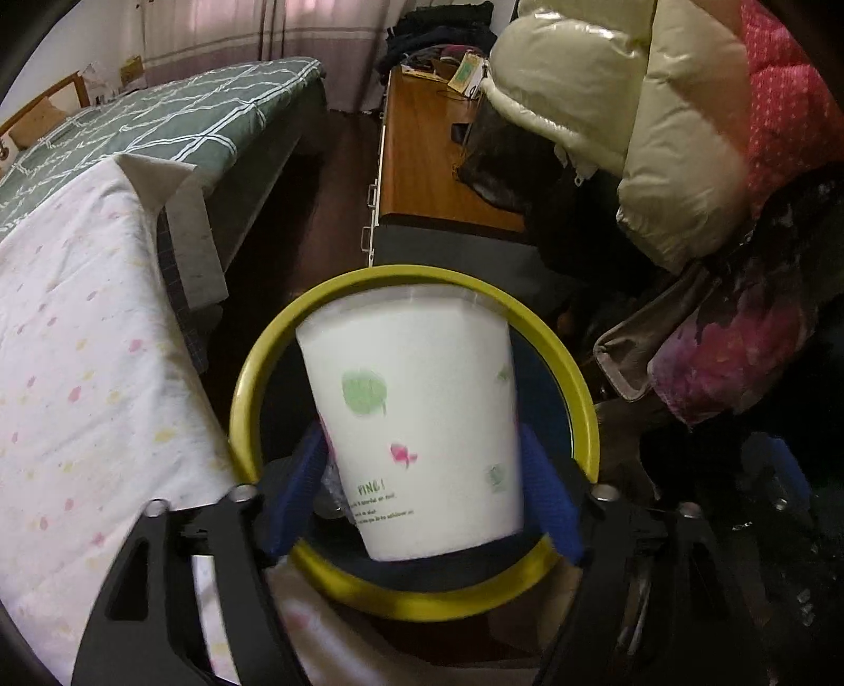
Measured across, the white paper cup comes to 6.2 centimeters.
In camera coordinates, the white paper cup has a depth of 9.2 centimeters.
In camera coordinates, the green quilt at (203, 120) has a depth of 64.4 centimeters.
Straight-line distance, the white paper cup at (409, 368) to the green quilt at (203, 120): 111.1 centimeters.
